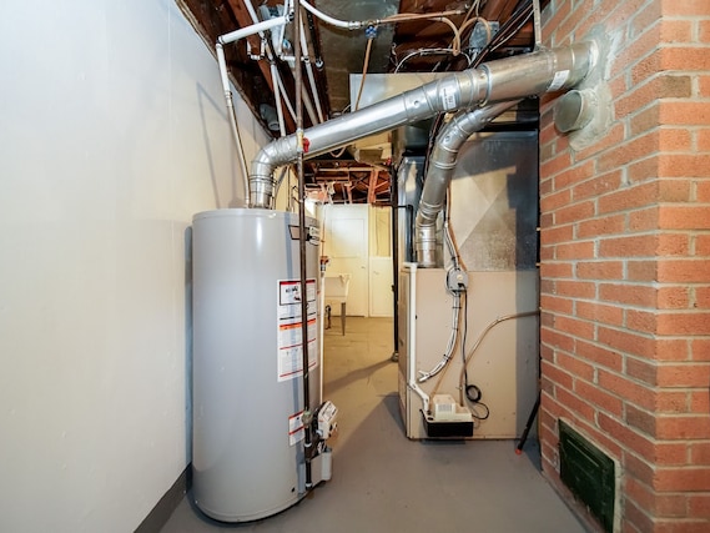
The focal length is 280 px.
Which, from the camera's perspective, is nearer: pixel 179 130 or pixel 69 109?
pixel 69 109

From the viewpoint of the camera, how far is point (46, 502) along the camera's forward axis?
733 millimetres

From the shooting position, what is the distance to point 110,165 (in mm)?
921

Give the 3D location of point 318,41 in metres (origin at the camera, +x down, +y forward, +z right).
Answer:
(-1.26, 1.60, -0.20)

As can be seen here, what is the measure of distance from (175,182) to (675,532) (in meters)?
2.13

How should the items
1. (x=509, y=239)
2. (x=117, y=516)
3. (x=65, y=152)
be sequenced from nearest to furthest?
(x=65, y=152) → (x=117, y=516) → (x=509, y=239)

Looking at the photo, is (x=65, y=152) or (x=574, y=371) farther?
(x=574, y=371)

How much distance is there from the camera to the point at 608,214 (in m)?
1.00

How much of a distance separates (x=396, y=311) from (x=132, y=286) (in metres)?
2.36

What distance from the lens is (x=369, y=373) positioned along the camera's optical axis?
2.78 m

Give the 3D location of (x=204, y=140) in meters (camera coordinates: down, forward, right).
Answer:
(-0.64, 1.45, -0.76)

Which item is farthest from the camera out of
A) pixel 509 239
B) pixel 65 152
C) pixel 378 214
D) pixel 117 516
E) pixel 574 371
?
pixel 378 214

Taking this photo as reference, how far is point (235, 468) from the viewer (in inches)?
43.7

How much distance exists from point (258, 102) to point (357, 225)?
3.35 meters

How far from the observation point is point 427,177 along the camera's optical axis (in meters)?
1.78

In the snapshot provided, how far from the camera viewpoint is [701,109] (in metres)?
0.83

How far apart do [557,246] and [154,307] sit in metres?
1.70

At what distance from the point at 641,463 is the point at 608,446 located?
12 centimetres

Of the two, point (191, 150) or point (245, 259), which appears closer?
point (245, 259)

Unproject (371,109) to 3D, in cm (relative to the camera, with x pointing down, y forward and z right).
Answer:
(-74, 133, 8)

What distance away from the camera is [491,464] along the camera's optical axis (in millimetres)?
1506

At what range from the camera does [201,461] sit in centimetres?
116

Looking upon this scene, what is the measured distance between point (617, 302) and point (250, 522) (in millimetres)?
1619
